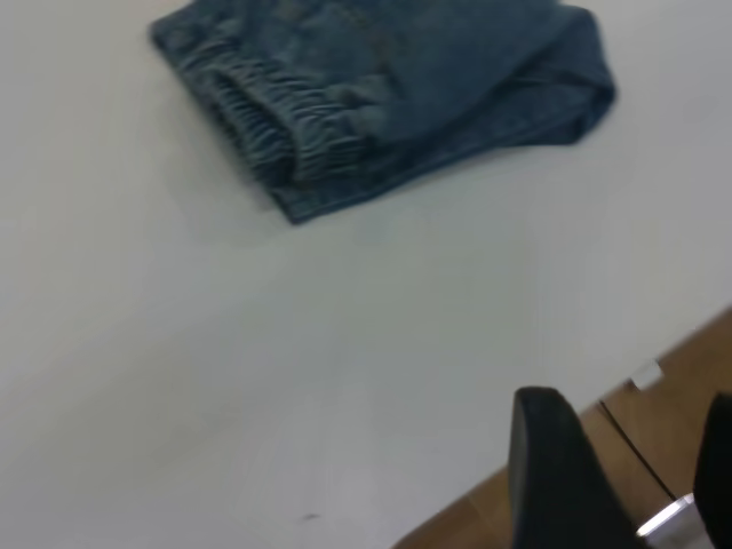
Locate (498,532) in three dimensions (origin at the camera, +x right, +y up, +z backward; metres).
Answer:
(0.071, -0.143, -0.404)

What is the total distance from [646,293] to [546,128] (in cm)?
13.5

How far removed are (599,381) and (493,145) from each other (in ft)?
0.587

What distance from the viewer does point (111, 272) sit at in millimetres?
435

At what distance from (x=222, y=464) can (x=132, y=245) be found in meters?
0.150

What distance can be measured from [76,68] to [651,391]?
0.444 m

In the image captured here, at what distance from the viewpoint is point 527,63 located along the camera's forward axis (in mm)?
510

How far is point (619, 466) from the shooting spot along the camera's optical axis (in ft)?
1.411

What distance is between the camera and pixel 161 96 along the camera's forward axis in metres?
0.489

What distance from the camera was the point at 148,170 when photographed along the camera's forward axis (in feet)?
1.524

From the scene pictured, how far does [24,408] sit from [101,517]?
0.077m

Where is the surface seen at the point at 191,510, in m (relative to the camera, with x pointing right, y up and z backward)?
(-0.101, -0.126, -0.391)

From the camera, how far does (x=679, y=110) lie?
540mm

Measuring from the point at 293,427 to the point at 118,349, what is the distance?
114mm

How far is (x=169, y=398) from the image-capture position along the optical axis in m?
0.411

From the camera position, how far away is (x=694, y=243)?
49.5 centimetres

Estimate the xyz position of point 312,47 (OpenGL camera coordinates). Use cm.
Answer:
(-4.4, 16.9, -50.6)

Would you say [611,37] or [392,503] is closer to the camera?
[392,503]

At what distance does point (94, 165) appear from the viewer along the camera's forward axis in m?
0.463
